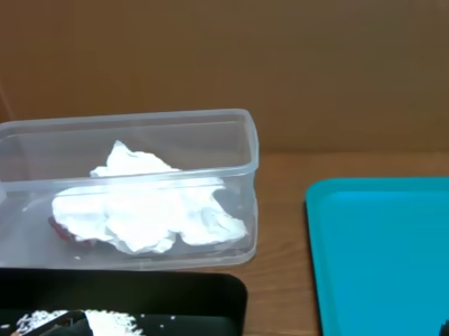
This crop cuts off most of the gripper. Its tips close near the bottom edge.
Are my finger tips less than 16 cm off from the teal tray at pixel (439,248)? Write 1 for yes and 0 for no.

0

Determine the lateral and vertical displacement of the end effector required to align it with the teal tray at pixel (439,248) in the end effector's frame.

18.2 cm right / 14.0 cm down

